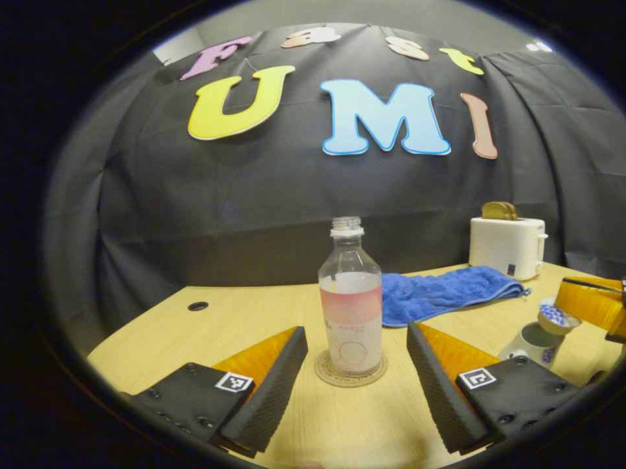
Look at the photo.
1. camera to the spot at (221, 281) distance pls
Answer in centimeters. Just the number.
55.9
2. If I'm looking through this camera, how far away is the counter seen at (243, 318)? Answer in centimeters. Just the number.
39.2
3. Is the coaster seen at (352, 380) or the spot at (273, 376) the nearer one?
spot at (273, 376)
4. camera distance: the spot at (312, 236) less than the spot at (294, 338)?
no
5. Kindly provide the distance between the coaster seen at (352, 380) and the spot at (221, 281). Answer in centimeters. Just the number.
48.7
